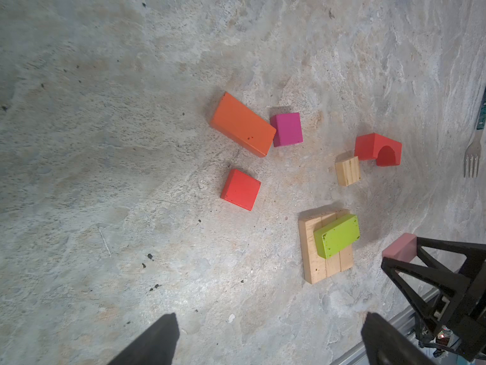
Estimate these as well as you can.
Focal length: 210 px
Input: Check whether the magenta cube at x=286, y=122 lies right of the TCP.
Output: Yes
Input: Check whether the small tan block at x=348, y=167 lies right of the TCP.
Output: Yes
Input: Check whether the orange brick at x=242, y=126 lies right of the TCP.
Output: No
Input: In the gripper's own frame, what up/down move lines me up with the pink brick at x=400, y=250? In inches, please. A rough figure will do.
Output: Down by 3 in
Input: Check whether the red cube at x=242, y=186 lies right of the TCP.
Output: No
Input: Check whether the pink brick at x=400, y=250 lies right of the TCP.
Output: Yes
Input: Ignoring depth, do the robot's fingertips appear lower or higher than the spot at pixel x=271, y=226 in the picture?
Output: Lower
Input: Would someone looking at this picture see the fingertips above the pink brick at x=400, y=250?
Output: No
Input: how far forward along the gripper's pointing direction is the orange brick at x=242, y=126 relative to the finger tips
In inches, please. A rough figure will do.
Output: About 6 in
